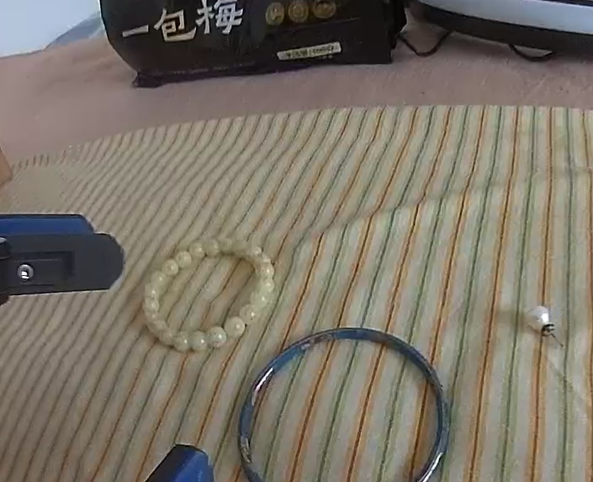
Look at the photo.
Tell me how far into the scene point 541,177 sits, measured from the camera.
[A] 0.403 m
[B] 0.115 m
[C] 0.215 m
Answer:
[C] 0.215 m
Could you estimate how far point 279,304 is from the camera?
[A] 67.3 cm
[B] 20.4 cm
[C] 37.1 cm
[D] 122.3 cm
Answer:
[B] 20.4 cm
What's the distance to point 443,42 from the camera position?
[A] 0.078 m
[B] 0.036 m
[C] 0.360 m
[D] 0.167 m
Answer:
[C] 0.360 m
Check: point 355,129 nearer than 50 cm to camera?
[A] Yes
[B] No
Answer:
[A] Yes
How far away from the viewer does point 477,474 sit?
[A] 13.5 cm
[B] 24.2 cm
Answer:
[A] 13.5 cm
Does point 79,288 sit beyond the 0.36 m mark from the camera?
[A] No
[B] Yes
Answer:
[A] No
